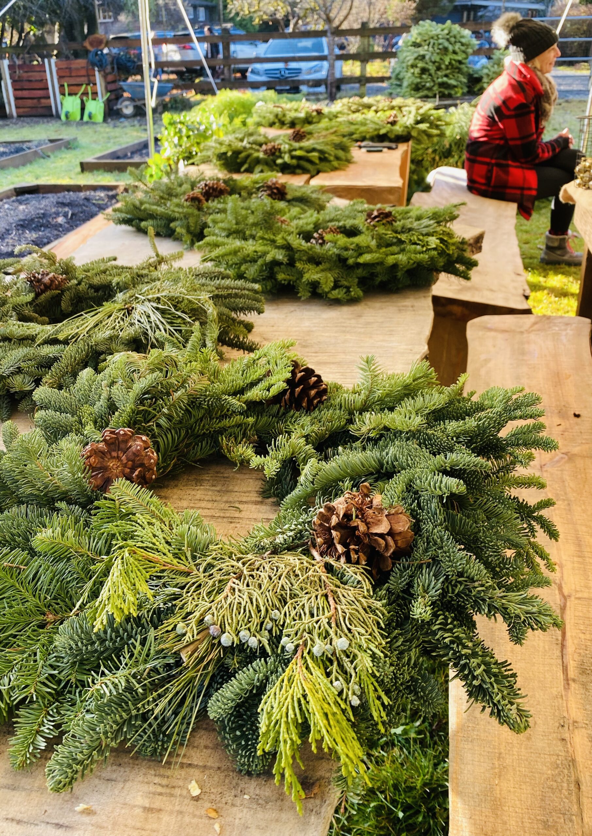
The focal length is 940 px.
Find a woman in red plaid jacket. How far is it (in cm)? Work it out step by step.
Location: (520, 135)
Edges: (510, 12), (545, 263)
Apparent span = sqrt((545 - 510)^2 + (263 - 12)^2) = 253 px
True span: about 120.6 cm
Distance from the camera = focal length * true span / apparent span = 940 * 120.6 / 253 = 448.1 cm
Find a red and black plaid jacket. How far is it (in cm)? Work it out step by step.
Location: (508, 139)
Edges: (503, 200), (516, 64)
Apparent span = sqrt((516 - 503)^2 + (200 - 64)^2) = 137 px
True span: about 64.8 cm
Distance from the camera = focal length * true span / apparent span = 940 * 64.8 / 137 = 444.6 cm
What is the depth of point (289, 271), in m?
2.758
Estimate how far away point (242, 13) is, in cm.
507.1
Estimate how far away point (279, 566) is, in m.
1.842
